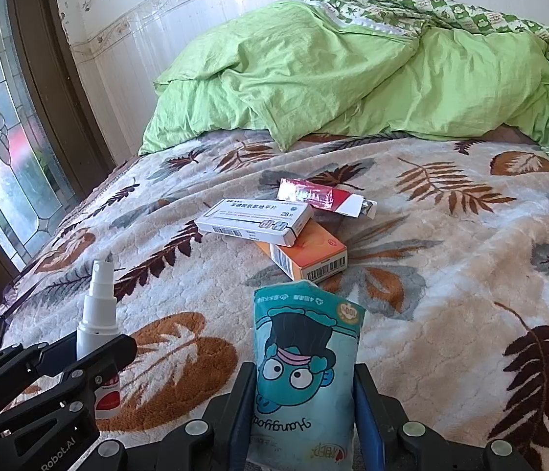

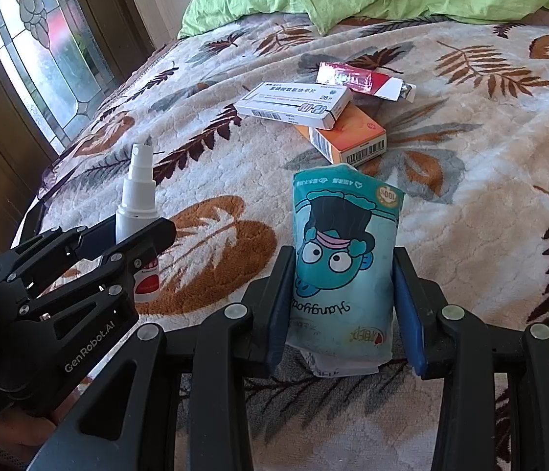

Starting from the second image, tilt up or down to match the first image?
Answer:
up
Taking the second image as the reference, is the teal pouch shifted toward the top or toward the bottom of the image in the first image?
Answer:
toward the bottom
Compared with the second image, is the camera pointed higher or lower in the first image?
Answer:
higher
